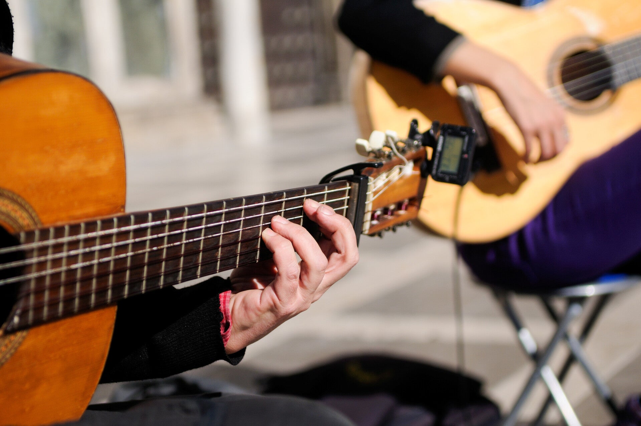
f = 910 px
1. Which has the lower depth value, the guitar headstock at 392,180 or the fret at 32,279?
The fret.
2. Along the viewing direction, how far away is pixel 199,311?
73.0 cm.
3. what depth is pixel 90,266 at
62.3 cm.
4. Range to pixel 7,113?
59.7 cm.
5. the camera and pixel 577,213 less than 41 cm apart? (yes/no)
No.
